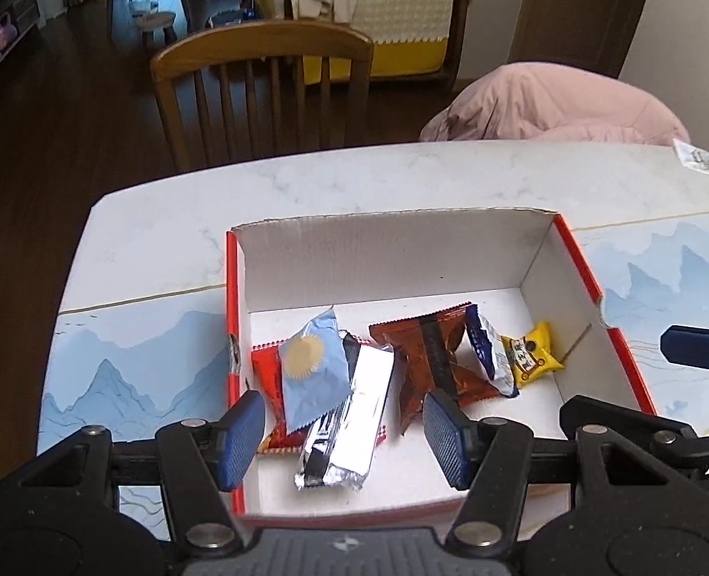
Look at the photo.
Quick one: the spot at (149, 94) or the spot at (323, 193), which is farther out from the camera?
[A] the spot at (149, 94)
[B] the spot at (323, 193)
A
Please tell me the depth of the spot at (85, 234) as seen from the camera.
[A] 460 millimeters
[B] 319 millimeters
[C] 663 millimeters
[D] 956 millimeters
A
Depth to the spot at (359, 280), please.
[A] 1355 millimeters
[B] 738 millimeters
[C] 218 millimeters
[D] 401 millimeters
D
How far is the spot at (519, 465) from where the picture was taken?
[A] 56 millimeters
[B] 38 millimeters
[C] 83 millimeters
C
Tell me the distance between the camera and the spot at (65, 337).
[A] 243 millimeters
[B] 156 millimeters
[C] 591 millimeters
[D] 379 millimeters
D
Check whether the distance from the camera to the spot at (77, 311) exceeds 560 millimeters.
[A] Yes
[B] No
B
Find the real distance, not the image one, between the spot at (77, 311) and the spot at (323, 193).
[A] 302 millimeters
[B] 165 millimeters
[C] 553 millimeters
[D] 1012 millimeters
A
